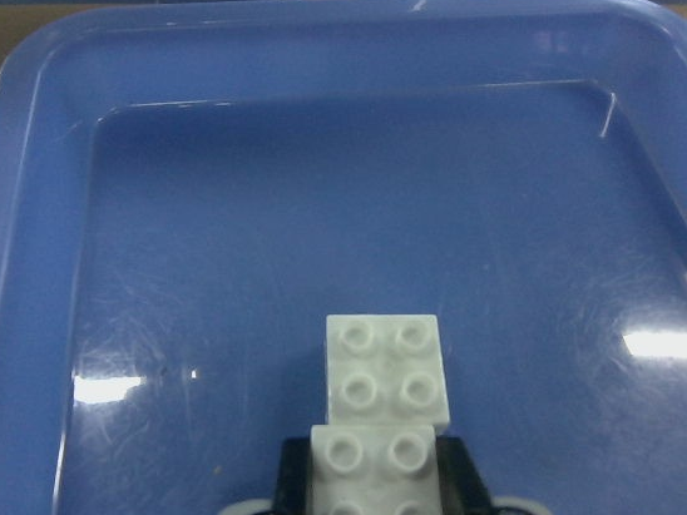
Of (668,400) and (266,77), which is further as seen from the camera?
(266,77)

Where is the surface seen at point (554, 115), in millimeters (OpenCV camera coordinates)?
(89, -59, 245)

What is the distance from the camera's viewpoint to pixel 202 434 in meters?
0.17

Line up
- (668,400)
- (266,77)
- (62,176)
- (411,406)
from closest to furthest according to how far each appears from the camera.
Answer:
(411,406), (668,400), (62,176), (266,77)

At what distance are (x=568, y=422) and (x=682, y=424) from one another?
0.04 metres

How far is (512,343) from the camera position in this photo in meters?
0.19

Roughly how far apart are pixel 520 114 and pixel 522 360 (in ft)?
0.37

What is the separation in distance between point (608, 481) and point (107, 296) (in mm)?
163

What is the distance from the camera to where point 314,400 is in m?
0.17

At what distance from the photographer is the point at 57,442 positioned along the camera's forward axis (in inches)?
6.38

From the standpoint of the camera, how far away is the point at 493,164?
0.23 meters

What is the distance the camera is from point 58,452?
16.1 centimetres

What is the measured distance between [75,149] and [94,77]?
29mm

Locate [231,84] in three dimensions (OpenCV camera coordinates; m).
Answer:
(-0.045, -0.070, 0.234)

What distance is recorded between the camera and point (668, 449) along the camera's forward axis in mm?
171

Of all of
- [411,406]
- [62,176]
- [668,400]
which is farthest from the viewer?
[62,176]

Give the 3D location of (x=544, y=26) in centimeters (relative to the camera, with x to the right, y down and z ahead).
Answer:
(8.2, -9.4, 23.9)

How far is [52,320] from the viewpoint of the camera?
0.583 feet

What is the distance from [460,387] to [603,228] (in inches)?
3.38

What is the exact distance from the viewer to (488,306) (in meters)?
0.19

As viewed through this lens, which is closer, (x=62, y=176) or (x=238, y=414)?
(x=238, y=414)

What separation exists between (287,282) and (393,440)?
7.0 centimetres

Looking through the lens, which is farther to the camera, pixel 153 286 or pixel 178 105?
pixel 178 105
